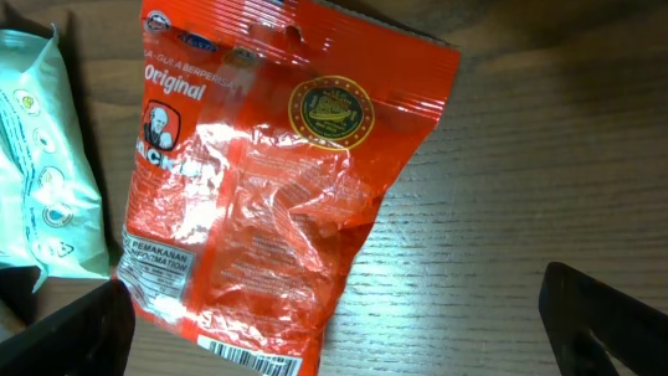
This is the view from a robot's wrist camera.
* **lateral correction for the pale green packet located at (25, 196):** left
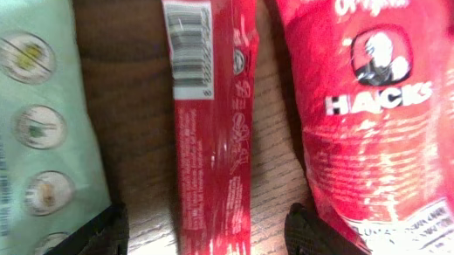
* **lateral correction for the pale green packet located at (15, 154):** left
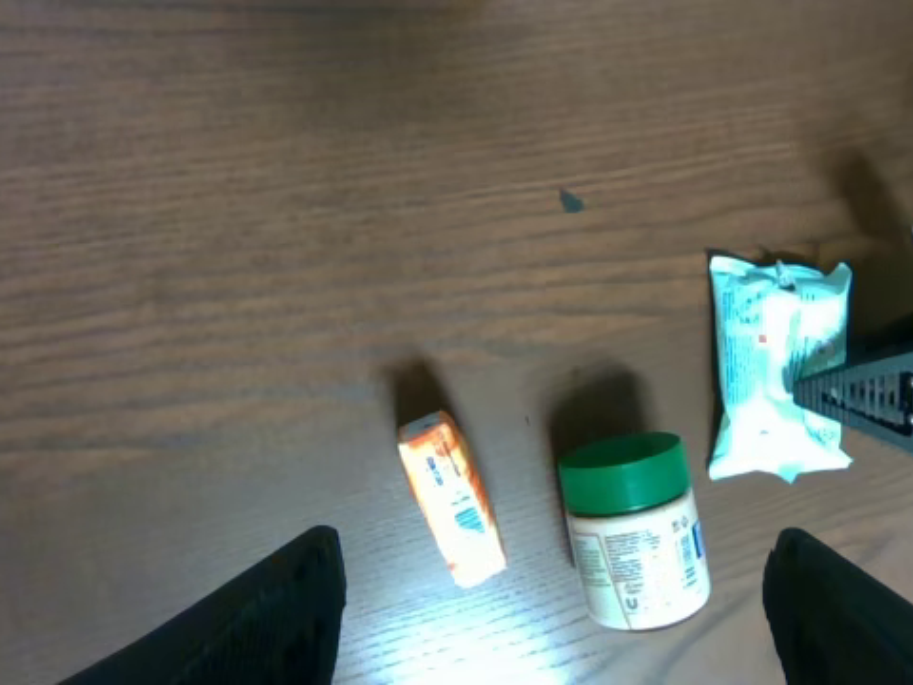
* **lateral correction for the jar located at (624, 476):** right
